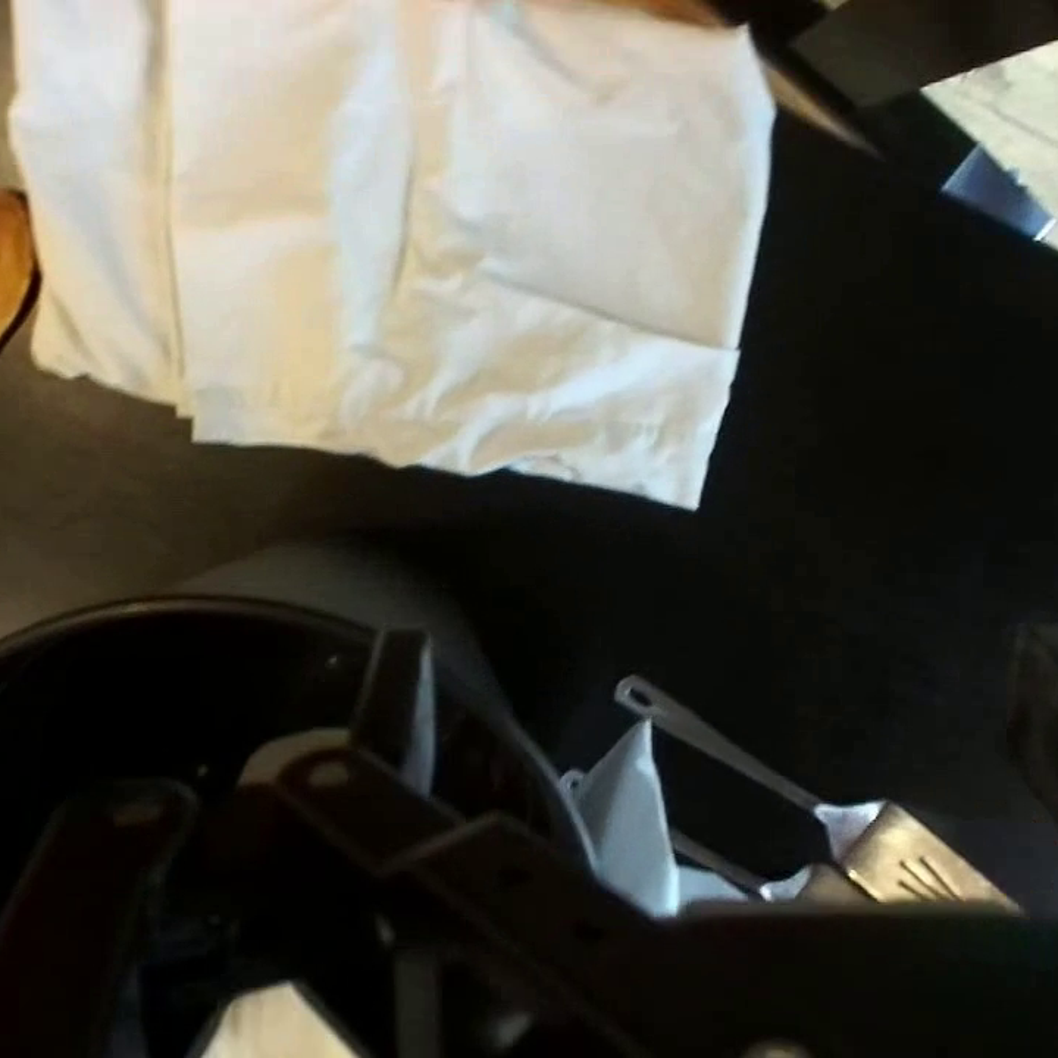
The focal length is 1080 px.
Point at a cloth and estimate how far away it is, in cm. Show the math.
Location: (398, 207)
Edge pixels: (22, 170), (752, 268)
Apparent size = sqrt((752 - 22)^2 + (268 - 170)^2) = 737 px
Actual size ≈ 37.3 cm
Distance = focal length * actual size / apparent size = 1080 * 37.3 / 737 = 54.7 cm
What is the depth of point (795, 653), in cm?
64.4
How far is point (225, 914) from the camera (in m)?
0.11
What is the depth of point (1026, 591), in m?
0.63
